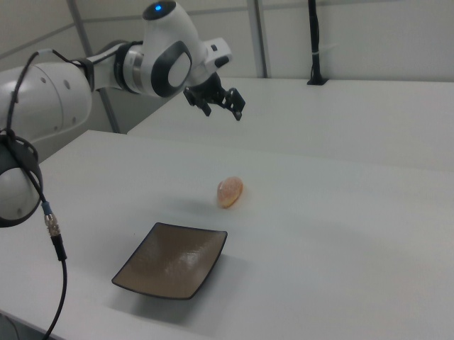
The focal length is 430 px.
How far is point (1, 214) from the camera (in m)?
0.535
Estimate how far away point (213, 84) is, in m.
0.969
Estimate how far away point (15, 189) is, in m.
0.537
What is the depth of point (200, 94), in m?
0.980
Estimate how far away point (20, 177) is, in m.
0.544
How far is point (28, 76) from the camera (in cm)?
61.3
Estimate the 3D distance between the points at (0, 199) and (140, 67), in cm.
38.7
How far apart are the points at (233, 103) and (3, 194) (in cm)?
58.8
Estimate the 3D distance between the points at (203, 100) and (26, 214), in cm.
55.9
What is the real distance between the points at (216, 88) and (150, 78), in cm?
20.9
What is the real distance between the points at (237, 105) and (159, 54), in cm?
25.8
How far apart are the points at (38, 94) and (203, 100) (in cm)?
47.7
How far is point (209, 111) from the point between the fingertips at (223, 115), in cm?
4.4
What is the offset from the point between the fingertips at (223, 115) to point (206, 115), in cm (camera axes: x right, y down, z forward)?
-4.4, -0.2, 1.3
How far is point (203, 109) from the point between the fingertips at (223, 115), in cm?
5.4
